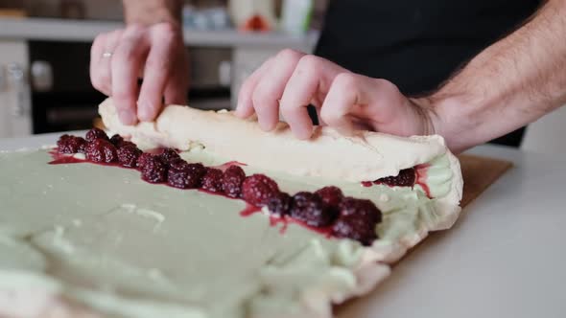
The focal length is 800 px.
1. The dark oven near <82, 101> is further than point <129, 47> by how much, in meters? A rough figure will do. Leave out the unit.
1.0
2. Checking: how far is point <129, 47> from the dark oven near <82, 101>, in meters? A rough figure will do. Leave out the unit.
1.1
3. i need the depth for point <267, 87>
Give it in meters. A rough figure will do. Leave out the unit.
1.1
4. Is it more than 0.6 m from the camera to point <76, 147>?
yes
5. how far apart point <267, 87> and point <68, 67>
Give it in meters. A rough figure will do. Leave out the unit.
1.5
6. What is the distance between the camera and point <68, 67>, in meters? A rough figure will do. Leave out the unit.
2.4
